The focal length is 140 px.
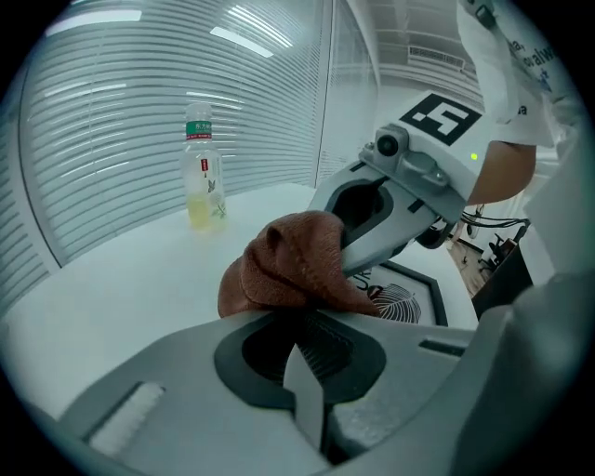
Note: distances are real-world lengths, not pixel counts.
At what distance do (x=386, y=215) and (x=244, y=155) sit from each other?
0.467 meters

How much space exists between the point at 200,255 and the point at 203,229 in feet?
0.254

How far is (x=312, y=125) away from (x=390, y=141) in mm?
741

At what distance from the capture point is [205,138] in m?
0.173

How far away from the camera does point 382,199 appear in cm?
11.3

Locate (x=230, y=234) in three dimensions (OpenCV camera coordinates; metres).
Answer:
(-0.115, -0.002, 0.224)

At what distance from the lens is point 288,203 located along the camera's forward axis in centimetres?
38.8

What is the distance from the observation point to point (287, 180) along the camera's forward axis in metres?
0.661

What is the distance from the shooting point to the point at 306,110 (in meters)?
0.542

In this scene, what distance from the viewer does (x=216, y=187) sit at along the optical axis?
0.701ft

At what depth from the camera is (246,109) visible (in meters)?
0.334

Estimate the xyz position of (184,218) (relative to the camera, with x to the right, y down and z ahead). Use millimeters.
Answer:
(-250, -38, 259)

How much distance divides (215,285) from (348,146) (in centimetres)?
147.7

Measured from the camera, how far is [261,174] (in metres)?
0.506

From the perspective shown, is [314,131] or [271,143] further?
[314,131]

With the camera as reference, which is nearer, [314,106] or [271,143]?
[271,143]

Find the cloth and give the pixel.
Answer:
(288, 265)

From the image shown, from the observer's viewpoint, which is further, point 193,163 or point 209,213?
point 209,213
